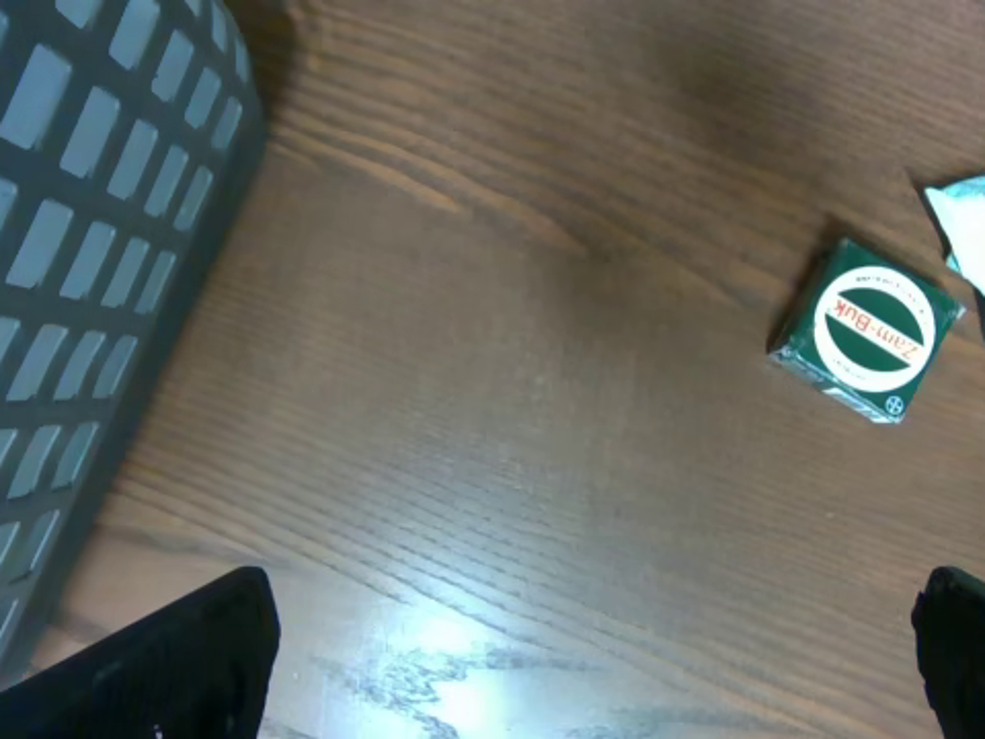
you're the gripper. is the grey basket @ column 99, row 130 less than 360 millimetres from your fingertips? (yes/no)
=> yes
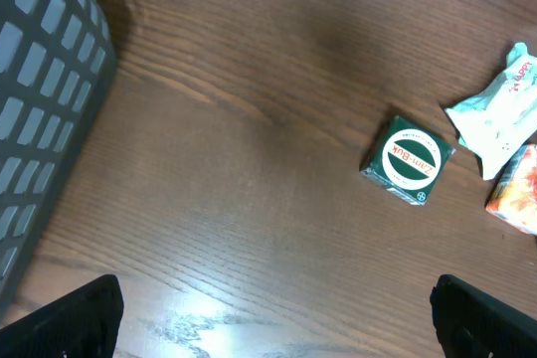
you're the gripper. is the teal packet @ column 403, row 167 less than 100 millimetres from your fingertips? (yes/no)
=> no
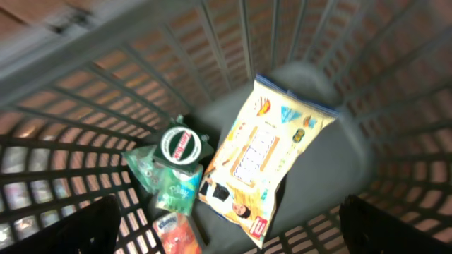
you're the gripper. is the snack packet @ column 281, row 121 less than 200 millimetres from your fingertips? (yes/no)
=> no
